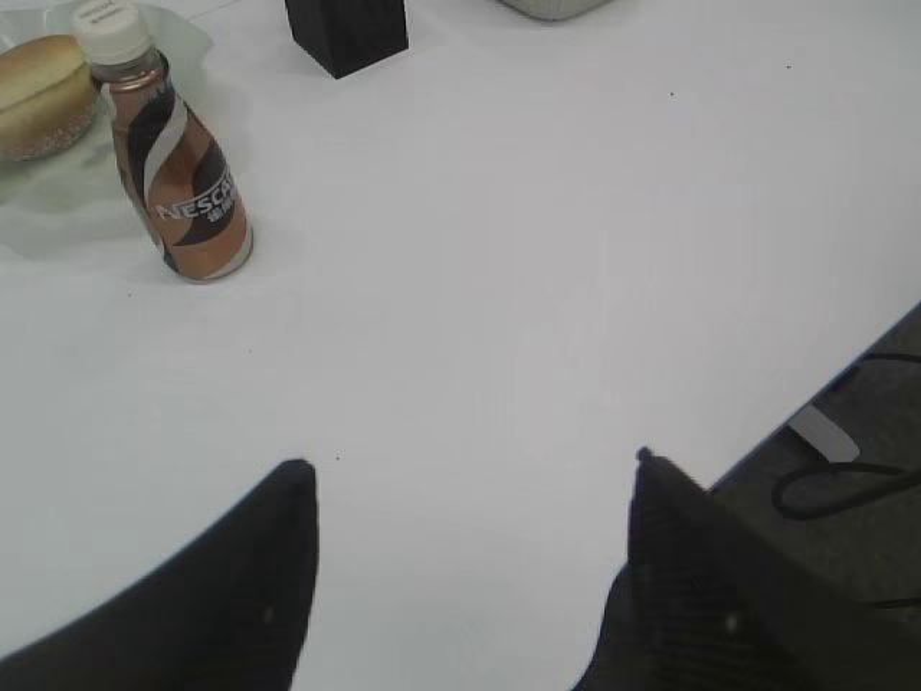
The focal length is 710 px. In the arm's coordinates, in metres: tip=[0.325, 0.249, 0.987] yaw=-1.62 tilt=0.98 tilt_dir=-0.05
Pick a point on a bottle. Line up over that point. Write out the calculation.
Bottle: pixel (174, 172)
Spot straight below the gripper: below the image
Error right in the image ≈ -0.159 m
Error up in the image ≈ 0.240 m
Image right, in the arm's axes = (cos(yaw), sin(yaw)) = (cos(-1.62), sin(-1.62)) = (-0.049, -0.999)
Image up, in the arm's axes = (-sin(yaw), cos(yaw)) = (0.999, -0.049)
Move = error right · image right + error up · image up = -0.159 · (-0.049, -0.999) + 0.240 · (0.999, -0.049) = (0.248, 0.147) m
New position = tip + move = (0.325, 0.249) + (0.248, 0.147) = (0.573, 0.396) m
Length of the move = √(0.248² + 0.147²) = 0.288 m
Already lined up (within 0.02 m)? 0.288 ≥ 0.02, so no
